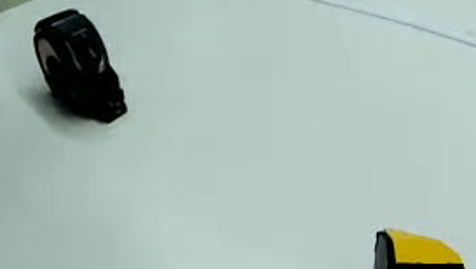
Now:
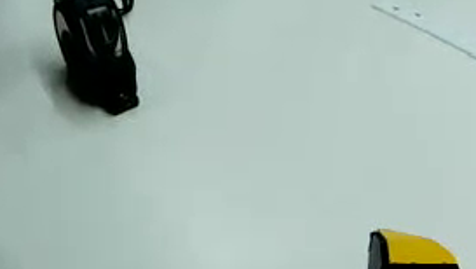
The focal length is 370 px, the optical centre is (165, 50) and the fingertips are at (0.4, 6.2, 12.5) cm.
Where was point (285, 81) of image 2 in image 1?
[248, 72]
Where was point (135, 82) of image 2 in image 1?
[122, 91]
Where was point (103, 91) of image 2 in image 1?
[94, 103]
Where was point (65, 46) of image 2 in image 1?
[50, 70]
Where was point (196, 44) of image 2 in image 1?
[162, 55]
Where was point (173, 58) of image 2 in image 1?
[144, 71]
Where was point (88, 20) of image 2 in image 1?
[73, 41]
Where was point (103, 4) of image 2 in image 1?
[84, 26]
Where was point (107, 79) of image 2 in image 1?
[96, 92]
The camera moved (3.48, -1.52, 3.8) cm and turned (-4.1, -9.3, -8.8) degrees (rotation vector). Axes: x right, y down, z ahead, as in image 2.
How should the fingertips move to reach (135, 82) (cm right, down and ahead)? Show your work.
Same point in image 1: (122, 91)
Lens distortion: small
Without the rotation = (122, 91) rotated by (4.1, 9.3, 8.8) degrees = (178, 62)
Disparity in x = 178 - 135 = 43 px
Pixels from centre = 178 - 165 = 13 px
Depth = (focal length * move right - pixels from centre * move ahead) / disparity = (370 * 3.48 - 13 * 3.8) / 43 = (1287.6 - 49.4) / 43 = 1238.2 / 43 = 28.8 cm
Right of the camera = (x - centre x) * depth / focal length = (135 - 165) * 28.8 / 370 = -2.3 cm
Down from the camera = (y - centre y) * depth / focal length = (82 - 50) * 28.8 / 370 = 2.5 cm
Offset = (right, down, depth) - fingertips = (-2.3, 2.5, 28.8) - (0.4, 6.2, 12.5) = (-2.7, -3.7, 16.3) cm
Would closing now pinch that exact spot? no
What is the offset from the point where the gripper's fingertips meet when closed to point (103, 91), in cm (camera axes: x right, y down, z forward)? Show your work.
Same point in image 1: (94, 103)
Lens distortion: small
Without the rotation = (94, 103) rotated by (4.1, 9.3, 8.8) degrees = (150, 69)
Disparity in x = 150 - 103 = 47 px
Pixels from centre = 150 - 165 = -15 px
Depth = (focal length * move right - pixels from centre * move ahead) / disparity = (370 * 3.48 - (-15) * 3.8) / 47 = (1287.6 - (-57)) / 47 = 1344.6 / 47 = 28.6 cm
Right of the camera = (x - centre x) * depth / focal length = (103 - 165) * 28.6 / 370 = -4.8 cm
Down from the camera = (y - centre y) * depth / focal length = (91 - 50) * 28.6 / 370 = 3.2 cm
Offset = (right, down, depth) - fingertips = (-4.8, 3.2, 28.6) - (0.4, 6.2, 12.5) = (-5.2, -3.0, 16.1) cm
Would closing now pinch that exact spot? no
